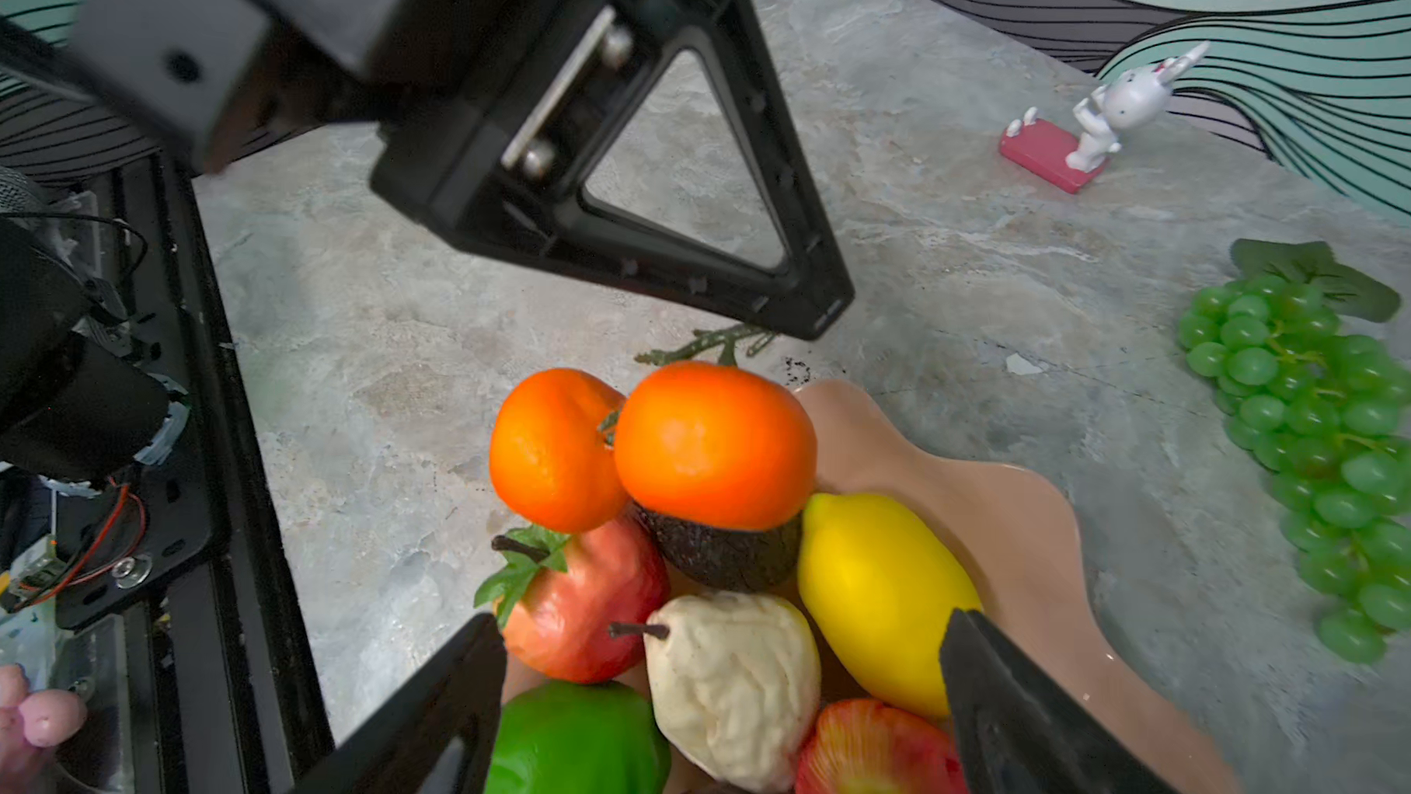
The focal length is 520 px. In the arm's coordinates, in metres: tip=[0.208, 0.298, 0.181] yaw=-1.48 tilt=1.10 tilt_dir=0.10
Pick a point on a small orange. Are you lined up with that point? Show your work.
Small orange: pixel (713, 440)
Spot straight below the gripper: (724, 690)
Offset right in the image ~ 0.001 m
Offset up in the image ~ 0.028 m
Image right, in the arm's axes = (cos(yaw), sin(yaw)) = (cos(-1.48), sin(-1.48)) = (0.091, -0.996)
Image up, in the arm's axes = (-sin(yaw), cos(yaw)) = (0.996, 0.091)
Move = offset right * image right + offset up * image up = 0.001 * (0.091, -0.996) + 0.028 * (0.996, 0.091) = (0.028, 0.002) m
Goal = tip + move = (0.208, 0.298) + (0.028, 0.002) = (0.236, 0.300) m
Distance to move = sqrt(0.028**2 + 0.002**2) = 0.028 m
Lined up (within 0.02 m)? 0.028 >= 0.02, so no
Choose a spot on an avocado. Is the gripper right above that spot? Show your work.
Avocado: pixel (729, 559)
Spot straight below the gripper: (724, 690)
Offset right in the image ~ 0.003 m
Offset up in the image ~ 0.039 m
Image right, in the arm's axes = (cos(yaw), sin(yaw)) = (cos(-1.48), sin(-1.48)) = (0.091, -0.996)
Image up, in the arm's axes = (-sin(yaw), cos(yaw)) = (0.996, 0.091)
Move = offset right * image right + offset up * image up = 0.003 * (0.091, -0.996) + 0.039 * (0.996, 0.091) = (0.039, 0.001) m
Goal = tip + move = (0.208, 0.298) + (0.039, 0.001) = (0.247, 0.299) m
Distance to move = sqrt(0.039**2 + 0.001**2) = 0.039 m
Lined up (within 0.02 m)? 0.039 >= 0.02, so no
